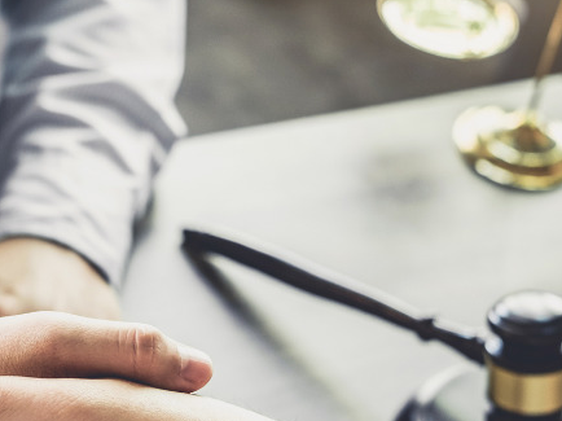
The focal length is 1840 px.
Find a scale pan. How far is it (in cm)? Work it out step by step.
Location: (447, 18)
Edge pixels: (378, 0), (514, 36)
Size in pixels = sqrt((514 - 378)^2 + (36 - 0)^2) = 141 px
Real size ≈ 8.1 cm
Distance from the camera = focal length * real size / size in pixels = 1840 * 8.1 / 141 = 105.7 cm
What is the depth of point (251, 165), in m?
1.023
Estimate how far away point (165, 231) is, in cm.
97.4
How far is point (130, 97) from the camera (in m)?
1.015
